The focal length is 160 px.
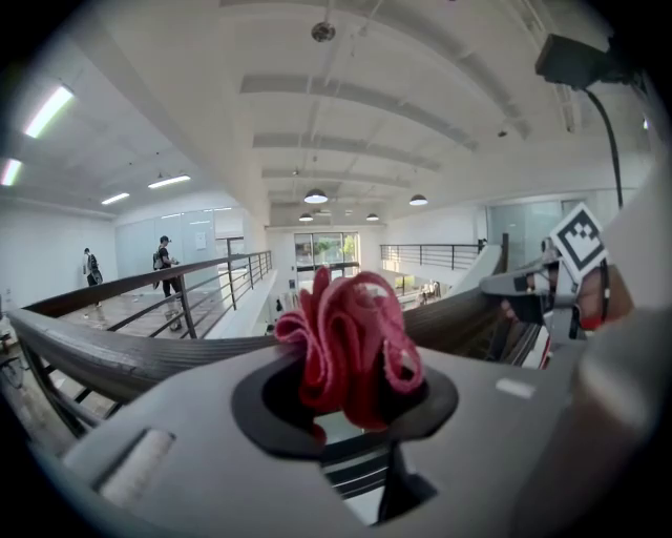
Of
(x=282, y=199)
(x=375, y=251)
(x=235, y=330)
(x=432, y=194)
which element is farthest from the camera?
(x=375, y=251)

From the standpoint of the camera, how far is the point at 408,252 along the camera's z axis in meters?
6.55

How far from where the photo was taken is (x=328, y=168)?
14.887 feet

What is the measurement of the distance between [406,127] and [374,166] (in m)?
1.81

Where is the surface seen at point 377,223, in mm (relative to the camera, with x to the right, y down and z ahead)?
(1939, -1874, 7468)

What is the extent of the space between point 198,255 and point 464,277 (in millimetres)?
6344

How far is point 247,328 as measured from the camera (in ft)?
7.07

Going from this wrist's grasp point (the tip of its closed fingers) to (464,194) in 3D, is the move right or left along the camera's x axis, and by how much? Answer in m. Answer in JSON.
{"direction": "right", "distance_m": 3.760}

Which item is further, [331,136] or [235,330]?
[331,136]

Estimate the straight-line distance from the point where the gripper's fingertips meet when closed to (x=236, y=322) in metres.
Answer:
2.45

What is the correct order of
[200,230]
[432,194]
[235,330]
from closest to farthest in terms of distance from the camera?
[235,330]
[200,230]
[432,194]

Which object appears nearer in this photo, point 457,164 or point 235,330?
point 235,330

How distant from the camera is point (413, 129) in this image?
2812 mm

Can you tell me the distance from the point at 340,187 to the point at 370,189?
1238 millimetres

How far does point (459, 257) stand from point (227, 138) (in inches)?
250.82

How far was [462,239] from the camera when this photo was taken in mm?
4244

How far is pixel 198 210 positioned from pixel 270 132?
9.463 ft

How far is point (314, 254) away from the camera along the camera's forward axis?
781.4 cm

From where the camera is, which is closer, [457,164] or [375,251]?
[457,164]

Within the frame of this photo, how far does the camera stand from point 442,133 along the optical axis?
2540 mm

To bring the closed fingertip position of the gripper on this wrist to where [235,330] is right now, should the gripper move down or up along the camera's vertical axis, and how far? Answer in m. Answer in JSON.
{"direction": "down", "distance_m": 0.834}

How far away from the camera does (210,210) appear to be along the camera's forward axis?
3.60 meters

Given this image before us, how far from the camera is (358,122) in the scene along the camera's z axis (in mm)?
2707

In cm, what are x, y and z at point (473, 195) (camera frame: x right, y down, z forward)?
(386.5, -187.7, 350.1)

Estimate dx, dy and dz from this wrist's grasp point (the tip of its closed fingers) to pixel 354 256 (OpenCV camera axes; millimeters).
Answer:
(898, -311, 8440)

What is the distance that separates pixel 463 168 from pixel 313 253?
22.781 ft

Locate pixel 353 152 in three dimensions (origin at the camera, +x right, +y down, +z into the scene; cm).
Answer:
(39.2, -274.8, 352.1)
